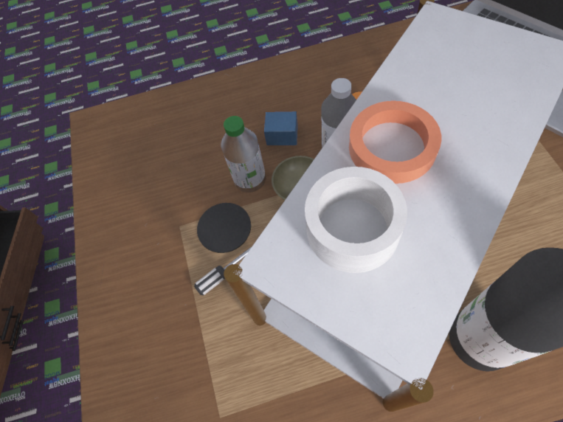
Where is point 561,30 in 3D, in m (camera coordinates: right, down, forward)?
(0.557, -0.359, 0.834)

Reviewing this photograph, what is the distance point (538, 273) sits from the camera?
1.247 ft

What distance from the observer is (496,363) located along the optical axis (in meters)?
0.523

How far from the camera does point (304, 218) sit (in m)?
0.479

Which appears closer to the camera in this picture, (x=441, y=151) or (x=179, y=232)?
(x=441, y=151)

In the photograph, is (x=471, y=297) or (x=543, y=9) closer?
(x=471, y=297)

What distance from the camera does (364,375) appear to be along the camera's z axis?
0.583 metres

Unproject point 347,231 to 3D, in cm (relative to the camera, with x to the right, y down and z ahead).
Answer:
(7.3, 2.2, 46.7)

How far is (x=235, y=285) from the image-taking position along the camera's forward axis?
460 millimetres

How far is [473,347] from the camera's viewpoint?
1.740 ft

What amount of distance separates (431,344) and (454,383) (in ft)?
0.740

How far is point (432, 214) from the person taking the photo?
1.531ft

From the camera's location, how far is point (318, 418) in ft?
1.880

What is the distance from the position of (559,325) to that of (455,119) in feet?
0.867

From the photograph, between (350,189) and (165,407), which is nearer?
(350,189)

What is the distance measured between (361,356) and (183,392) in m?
0.261

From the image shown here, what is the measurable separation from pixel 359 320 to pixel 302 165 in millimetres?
384

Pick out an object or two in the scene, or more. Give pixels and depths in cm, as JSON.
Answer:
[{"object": "coaster", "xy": [223, 227], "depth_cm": 71.7}, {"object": "block", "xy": [281, 128], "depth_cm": 75.6}]
